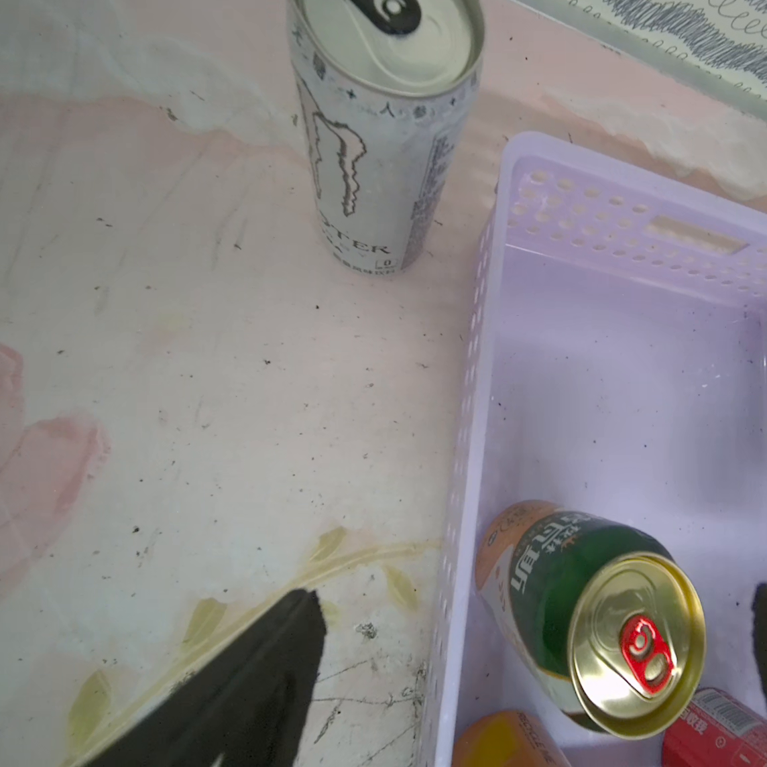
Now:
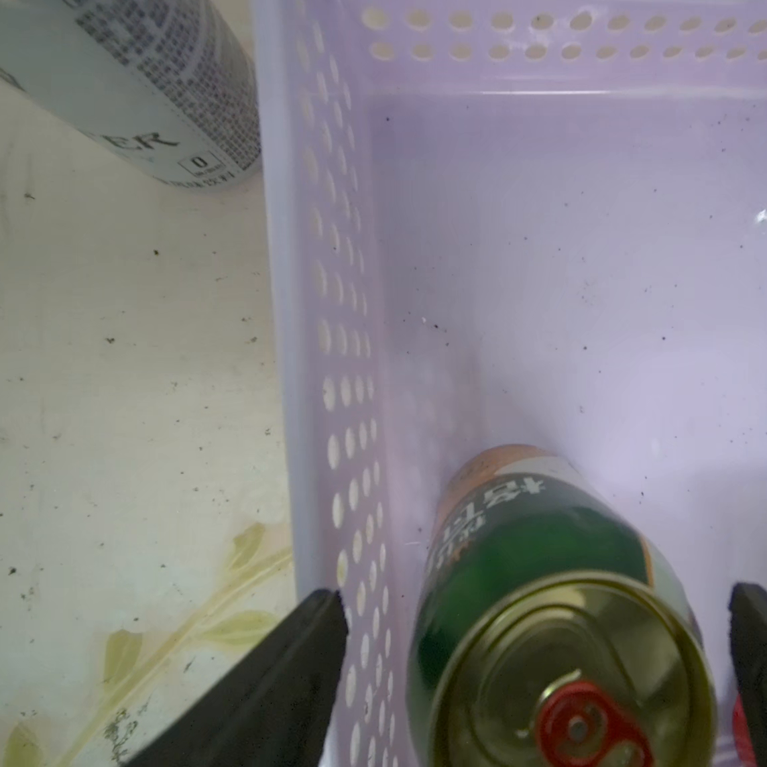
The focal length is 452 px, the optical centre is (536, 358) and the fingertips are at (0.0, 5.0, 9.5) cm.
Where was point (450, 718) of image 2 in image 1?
[581, 622]
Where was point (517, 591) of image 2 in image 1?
[622, 556]
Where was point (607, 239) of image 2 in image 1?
[618, 370]
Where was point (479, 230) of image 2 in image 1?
[540, 346]
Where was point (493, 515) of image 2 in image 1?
[586, 525]
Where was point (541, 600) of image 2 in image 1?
[629, 565]
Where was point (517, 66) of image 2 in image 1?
[585, 251]
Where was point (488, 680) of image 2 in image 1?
[598, 605]
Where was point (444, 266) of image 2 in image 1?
[513, 364]
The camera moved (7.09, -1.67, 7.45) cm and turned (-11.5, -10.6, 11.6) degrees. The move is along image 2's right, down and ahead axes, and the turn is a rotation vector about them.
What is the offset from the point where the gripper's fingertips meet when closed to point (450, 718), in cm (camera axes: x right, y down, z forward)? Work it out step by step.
In image 1: (581, 622)
Lens distortion: small
With the camera's turn undone = (581, 622) rotated by (11.5, 10.6, -11.6) degrees = (702, 499)
Disparity in x = 702 - 450 = 252 px
Pixels from centre = 702 - 536 = 166 px
Depth = (focal length × move right - pixels from centre × move ahead) / disparity = (452 × 7.09 - 166 × 7.45) / 252 = (3204.68 - 1236.7) / 252 = 1967.98 / 252 = 7.8 cm
Right of the camera ≈ -1.5 cm
Down from the camera ≈ 5.8 cm
From the fingertips = (right, down, depth) - fingertips = (-1.5, 5.8, 7.8) - (0.0, 5.0, 9.5) = (-1.5, 0.8, -1.7) cm
Between the fingers? yes
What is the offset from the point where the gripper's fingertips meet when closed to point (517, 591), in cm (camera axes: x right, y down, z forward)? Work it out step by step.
In image 1: (622, 556)
Lens distortion: small
With the camera's turn undone = (622, 556) rotated by (11.5, 10.6, -11.6) degrees = (734, 435)
Disparity in x = 734 - 517 = 217 px
Pixels from centre = 734 - 536 = 198 px
Depth = (focal length × move right - pixels from centre × move ahead) / disparity = (452 × 7.09 - 198 × 7.45) / 217 = (3204.68 - 1475.1) / 217 = 1729.58 / 217 = 8.0 cm
Right of the camera ≈ -0.3 cm
Down from the camera ≈ 3.8 cm
From the fingertips = (right, down, depth) - fingertips = (-0.3, 3.8, 8.0) - (0.0, 5.0, 9.5) = (-0.3, -1.2, -1.5) cm
Between the fingers? no
